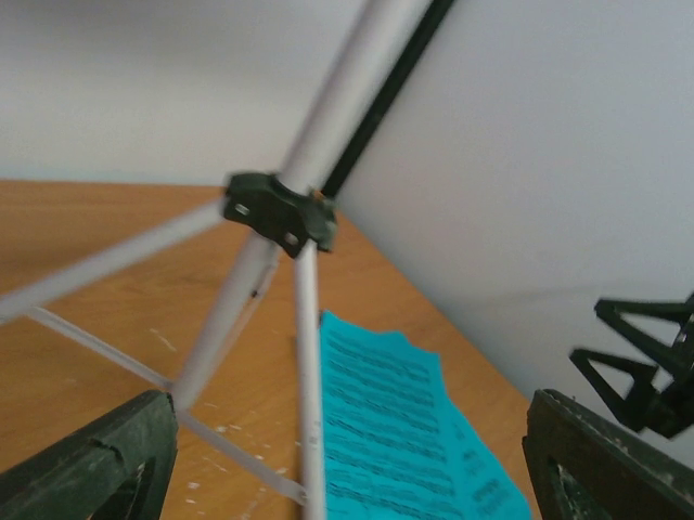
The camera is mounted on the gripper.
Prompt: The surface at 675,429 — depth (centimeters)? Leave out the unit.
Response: 35.3

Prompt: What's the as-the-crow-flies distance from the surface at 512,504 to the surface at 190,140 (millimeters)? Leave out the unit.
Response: 645

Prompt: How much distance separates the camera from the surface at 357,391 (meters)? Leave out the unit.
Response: 0.512

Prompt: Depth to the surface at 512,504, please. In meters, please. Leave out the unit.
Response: 0.494

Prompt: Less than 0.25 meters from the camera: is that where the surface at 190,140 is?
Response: nope

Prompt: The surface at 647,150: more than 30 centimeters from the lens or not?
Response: yep

